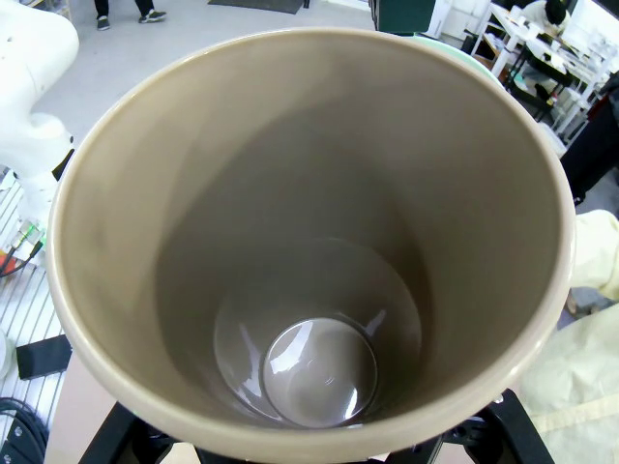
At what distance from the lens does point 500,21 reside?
6.801 feet

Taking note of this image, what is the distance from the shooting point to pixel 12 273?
0.465 m

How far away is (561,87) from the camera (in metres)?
1.850

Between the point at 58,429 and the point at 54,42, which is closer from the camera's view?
the point at 58,429

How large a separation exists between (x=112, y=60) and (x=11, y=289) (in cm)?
236.2

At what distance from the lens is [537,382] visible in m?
0.421

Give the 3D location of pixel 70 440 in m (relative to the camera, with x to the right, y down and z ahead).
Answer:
(-0.281, 0.232, 0.291)

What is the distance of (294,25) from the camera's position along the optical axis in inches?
104.70

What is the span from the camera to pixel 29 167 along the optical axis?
38.9 cm

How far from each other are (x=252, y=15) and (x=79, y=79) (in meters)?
1.615

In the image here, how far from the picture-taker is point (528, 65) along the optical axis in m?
1.934

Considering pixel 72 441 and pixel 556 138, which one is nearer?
pixel 72 441

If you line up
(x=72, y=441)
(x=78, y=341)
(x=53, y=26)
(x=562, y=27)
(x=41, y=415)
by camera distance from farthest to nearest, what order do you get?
(x=562, y=27), (x=41, y=415), (x=53, y=26), (x=72, y=441), (x=78, y=341)

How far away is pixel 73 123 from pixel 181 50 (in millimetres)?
1002

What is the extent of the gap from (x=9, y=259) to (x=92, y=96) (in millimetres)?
1931

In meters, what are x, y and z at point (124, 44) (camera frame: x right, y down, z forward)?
(-1.508, -1.591, 2.231)

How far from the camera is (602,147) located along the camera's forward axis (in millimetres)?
1365

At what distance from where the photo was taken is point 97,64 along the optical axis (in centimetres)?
206.1

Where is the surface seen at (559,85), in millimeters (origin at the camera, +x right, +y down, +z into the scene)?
(1762, -1105, 1852)

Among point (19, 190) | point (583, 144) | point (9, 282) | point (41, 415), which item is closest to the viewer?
point (41, 415)

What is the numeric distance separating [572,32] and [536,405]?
2.594 m

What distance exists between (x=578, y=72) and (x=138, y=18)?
374.6 centimetres

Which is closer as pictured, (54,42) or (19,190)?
(54,42)
